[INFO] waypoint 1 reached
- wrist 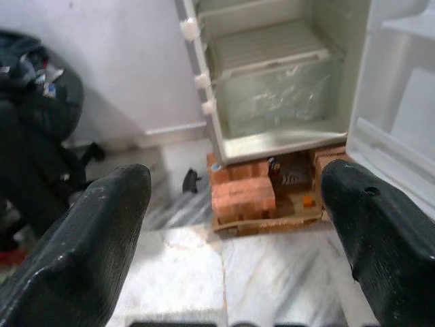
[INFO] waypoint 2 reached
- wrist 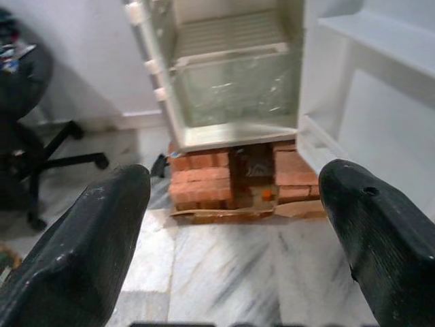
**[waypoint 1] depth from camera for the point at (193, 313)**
about 793 millimetres

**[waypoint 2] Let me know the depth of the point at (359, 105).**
about 560 millimetres

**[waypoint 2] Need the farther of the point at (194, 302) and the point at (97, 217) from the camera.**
the point at (194, 302)

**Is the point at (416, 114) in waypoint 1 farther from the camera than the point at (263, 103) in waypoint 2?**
no

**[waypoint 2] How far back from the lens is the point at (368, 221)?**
about 70 millimetres

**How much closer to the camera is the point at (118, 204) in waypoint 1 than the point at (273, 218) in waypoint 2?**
848 millimetres

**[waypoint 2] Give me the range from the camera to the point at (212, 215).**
about 937 millimetres

